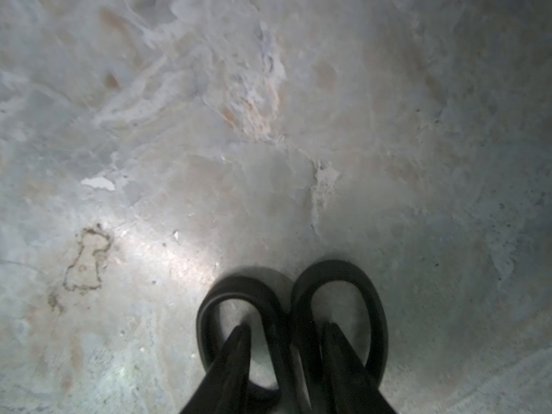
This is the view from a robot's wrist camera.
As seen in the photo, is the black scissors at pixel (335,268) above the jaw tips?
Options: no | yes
yes
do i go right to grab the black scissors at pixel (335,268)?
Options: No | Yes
Yes
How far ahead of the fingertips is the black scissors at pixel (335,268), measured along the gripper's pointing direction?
6 mm
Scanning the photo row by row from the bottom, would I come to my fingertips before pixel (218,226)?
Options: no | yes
yes
